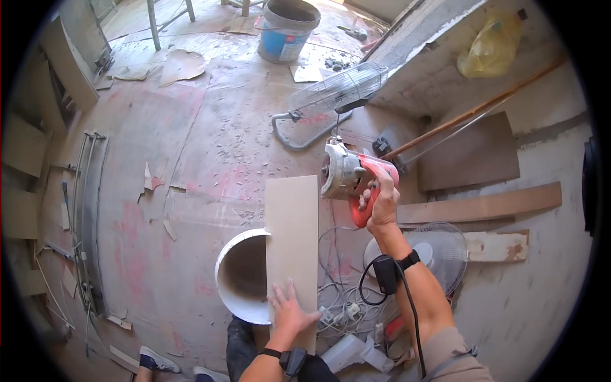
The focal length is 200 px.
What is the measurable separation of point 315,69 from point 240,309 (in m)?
1.268

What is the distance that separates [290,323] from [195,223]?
23.92 inches

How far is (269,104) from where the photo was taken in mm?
952

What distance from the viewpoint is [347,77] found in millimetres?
818

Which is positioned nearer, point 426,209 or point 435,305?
point 435,305

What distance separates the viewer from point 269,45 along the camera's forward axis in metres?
0.858

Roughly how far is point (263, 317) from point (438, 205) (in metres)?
1.015

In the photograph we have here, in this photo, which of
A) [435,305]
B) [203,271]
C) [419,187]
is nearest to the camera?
[435,305]

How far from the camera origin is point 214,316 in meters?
0.717

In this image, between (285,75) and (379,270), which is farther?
(285,75)

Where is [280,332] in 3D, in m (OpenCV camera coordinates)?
(-0.042, 0.343, 0.368)

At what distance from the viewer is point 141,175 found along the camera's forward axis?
0.687m

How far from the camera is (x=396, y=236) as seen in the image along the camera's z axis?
0.322 m

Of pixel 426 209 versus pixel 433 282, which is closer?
pixel 433 282

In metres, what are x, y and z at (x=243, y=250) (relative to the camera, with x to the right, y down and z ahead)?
(-0.221, 0.253, 0.742)

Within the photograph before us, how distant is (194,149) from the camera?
814 millimetres

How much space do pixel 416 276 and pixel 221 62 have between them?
1264 mm

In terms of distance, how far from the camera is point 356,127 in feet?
3.600

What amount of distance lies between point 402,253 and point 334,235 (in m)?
0.665

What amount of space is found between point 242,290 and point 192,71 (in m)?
1.112

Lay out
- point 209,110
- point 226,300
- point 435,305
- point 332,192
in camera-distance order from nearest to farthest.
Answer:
point 435,305 → point 332,192 → point 226,300 → point 209,110

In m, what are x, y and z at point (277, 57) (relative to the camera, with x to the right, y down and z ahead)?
(-0.121, -0.728, 0.921)

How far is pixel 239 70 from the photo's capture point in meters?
0.907
